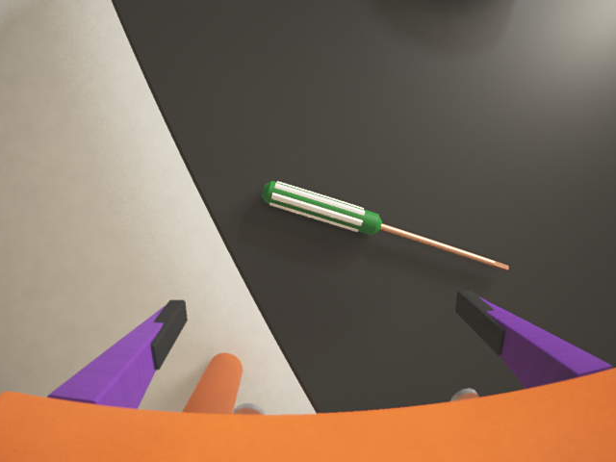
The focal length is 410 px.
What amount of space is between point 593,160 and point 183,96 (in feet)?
0.821

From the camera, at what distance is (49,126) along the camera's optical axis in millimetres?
975

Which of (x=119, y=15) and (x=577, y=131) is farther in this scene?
(x=577, y=131)

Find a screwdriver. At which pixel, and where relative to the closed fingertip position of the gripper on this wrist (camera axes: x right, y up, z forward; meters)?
[348, 217], offset (0.014, 0.031, 0.061)

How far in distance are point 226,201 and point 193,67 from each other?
0.074m

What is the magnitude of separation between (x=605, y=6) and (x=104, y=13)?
125.2 centimetres

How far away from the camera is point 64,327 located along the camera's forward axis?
0.955 meters

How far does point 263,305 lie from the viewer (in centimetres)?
19.3

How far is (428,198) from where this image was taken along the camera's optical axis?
0.664 feet

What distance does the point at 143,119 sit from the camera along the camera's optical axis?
3.283 ft

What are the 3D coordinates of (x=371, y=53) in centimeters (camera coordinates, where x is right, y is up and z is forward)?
(3.5, 9.6, 20.4)

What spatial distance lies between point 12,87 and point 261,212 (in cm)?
125.7

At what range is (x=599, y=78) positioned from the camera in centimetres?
21.9

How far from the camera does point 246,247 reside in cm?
19.3

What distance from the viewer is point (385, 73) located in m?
0.204

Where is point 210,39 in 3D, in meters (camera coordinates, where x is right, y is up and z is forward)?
(-0.052, 0.103, 0.196)
